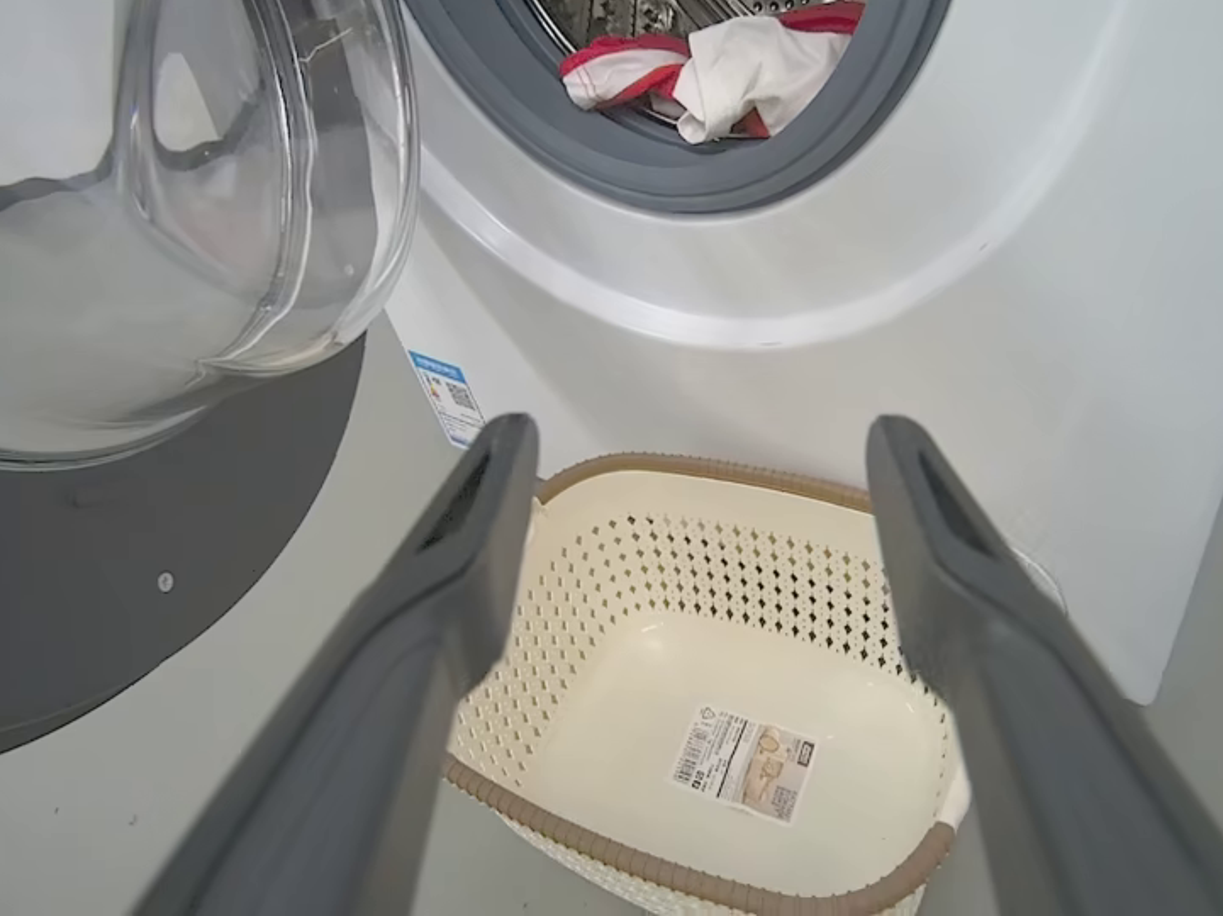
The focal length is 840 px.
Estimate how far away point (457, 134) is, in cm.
52.5
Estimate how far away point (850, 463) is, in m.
0.498
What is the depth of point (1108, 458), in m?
0.385
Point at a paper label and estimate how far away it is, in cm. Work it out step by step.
Pixel: (747, 760)
Edges: (684, 740), (805, 783)
Size in the image = √((805 − 684)² + (783 − 740)²) = 128 px
Physical size ≈ 8.4 cm
Depth = focal length × physical size / size in the image = 840 × 8.4 / 128 = 55.1 cm
